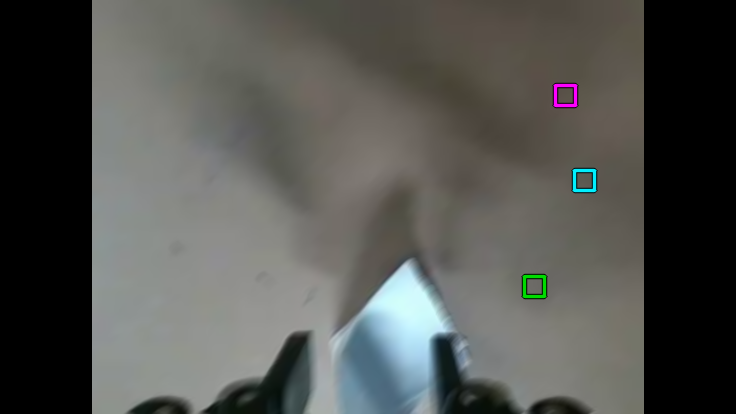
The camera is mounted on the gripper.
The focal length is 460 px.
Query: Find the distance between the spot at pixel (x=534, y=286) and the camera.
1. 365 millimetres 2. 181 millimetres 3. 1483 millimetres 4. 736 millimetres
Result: 2
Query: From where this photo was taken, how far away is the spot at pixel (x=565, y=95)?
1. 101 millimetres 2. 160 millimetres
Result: 2
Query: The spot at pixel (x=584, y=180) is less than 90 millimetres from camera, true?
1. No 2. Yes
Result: 1
